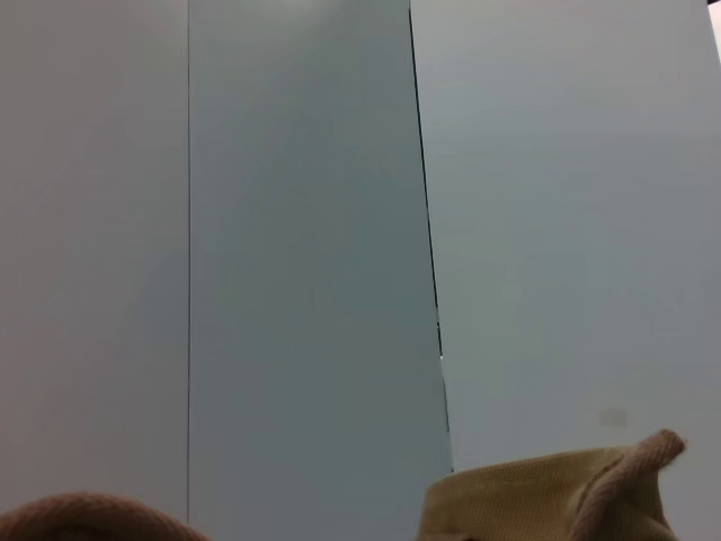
1. is the camera less than 500 millimetres away from the grey panelled wall seen at column 304, row 227
Write 1 for yes and 0 for no.
0
2. Which of these two is further from the camera: the spot at column 710, row 425, the spot at column 125, row 490?
the spot at column 710, row 425
3. Estimate how far from the lens the spot at column 567, row 276 is. Roughly is fine. Spell it out.
seven hundred forty-two millimetres
4. what's the real distance the spot at column 710, row 425 to the grey panelled wall seen at column 304, row 227
Roughly is fine. Spell it out.
four hundred twenty-nine millimetres
5. is the spot at column 337, row 377 further away than 400 millimetres from cam
Write 1 for yes and 0 for no.
1
6. What's the range from the camera to the spot at column 258, row 216? Roughly is fine. Spell it out.
six hundred forty-five millimetres
7. Farther one, the spot at column 183, row 463 or the spot at column 442, row 106?
the spot at column 442, row 106
8. The spot at column 125, row 490 from the spot at column 258, row 216, distance? Roughly is fine. Spell it out.
two hundred sixty-nine millimetres
